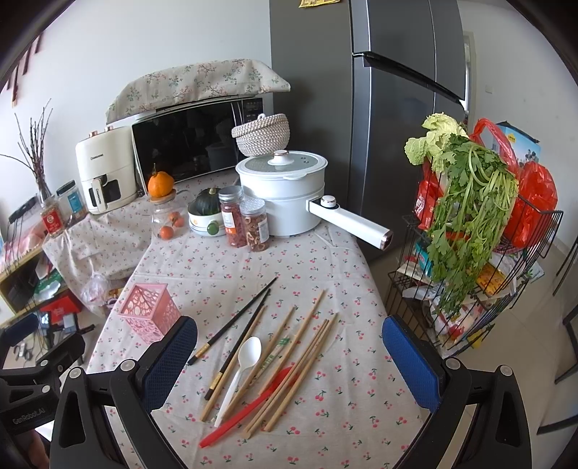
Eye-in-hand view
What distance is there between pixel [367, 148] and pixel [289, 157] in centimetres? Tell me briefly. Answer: approx 23.8 centimetres
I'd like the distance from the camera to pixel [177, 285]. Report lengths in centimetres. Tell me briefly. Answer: Around 45.2 centimetres.
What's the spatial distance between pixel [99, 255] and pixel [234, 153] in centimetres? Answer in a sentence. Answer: They're about 63.9 centimetres apart.
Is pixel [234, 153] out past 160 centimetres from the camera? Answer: No.
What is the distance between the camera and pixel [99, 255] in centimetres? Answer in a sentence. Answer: Pixel [99, 255] sits about 60.8 centimetres away.
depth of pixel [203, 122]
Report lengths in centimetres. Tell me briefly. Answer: 58.3 centimetres, roughly.
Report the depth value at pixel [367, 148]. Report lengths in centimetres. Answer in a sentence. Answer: I'd say 57.0 centimetres.
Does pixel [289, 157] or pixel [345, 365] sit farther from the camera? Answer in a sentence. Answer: Pixel [289, 157] is farther.
